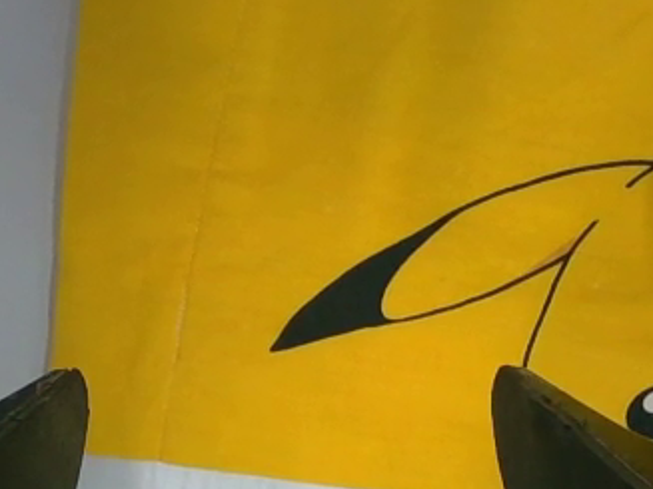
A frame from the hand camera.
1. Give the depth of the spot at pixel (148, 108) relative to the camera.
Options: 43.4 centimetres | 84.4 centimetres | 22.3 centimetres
22.3 centimetres
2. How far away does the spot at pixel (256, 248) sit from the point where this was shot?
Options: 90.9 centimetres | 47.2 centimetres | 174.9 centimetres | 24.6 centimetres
24.6 centimetres
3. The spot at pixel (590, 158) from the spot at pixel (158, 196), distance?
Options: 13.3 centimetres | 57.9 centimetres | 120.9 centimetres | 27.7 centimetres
13.3 centimetres
